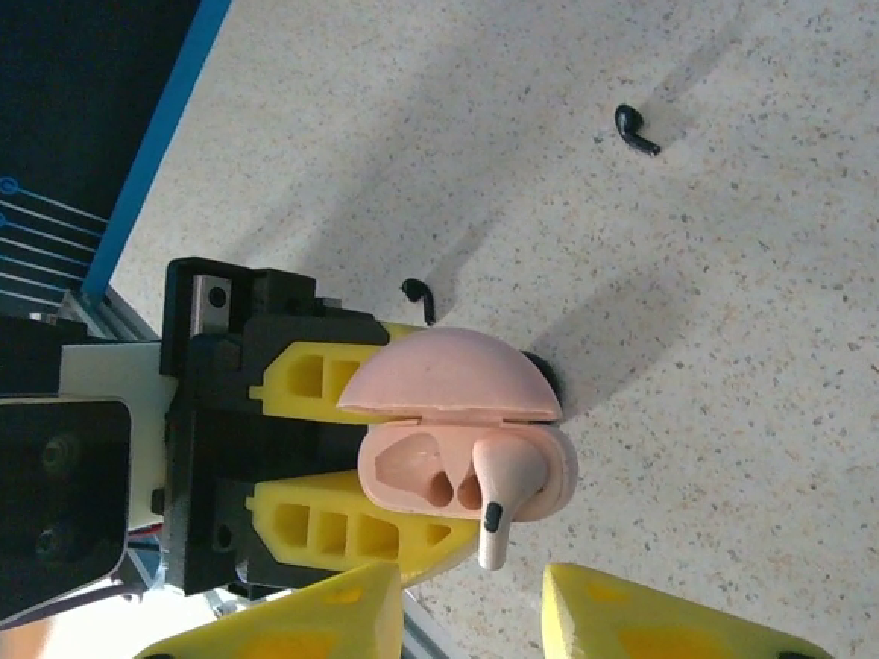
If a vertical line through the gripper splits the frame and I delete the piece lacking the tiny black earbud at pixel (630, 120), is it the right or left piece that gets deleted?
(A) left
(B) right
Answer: (A) left
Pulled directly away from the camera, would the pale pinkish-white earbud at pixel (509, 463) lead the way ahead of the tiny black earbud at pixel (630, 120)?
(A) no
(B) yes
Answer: (A) no
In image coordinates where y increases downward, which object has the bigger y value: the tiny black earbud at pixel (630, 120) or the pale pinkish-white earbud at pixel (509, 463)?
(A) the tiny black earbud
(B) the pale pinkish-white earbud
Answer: (B) the pale pinkish-white earbud
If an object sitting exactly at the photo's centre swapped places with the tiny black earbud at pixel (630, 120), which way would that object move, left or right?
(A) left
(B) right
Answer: (B) right
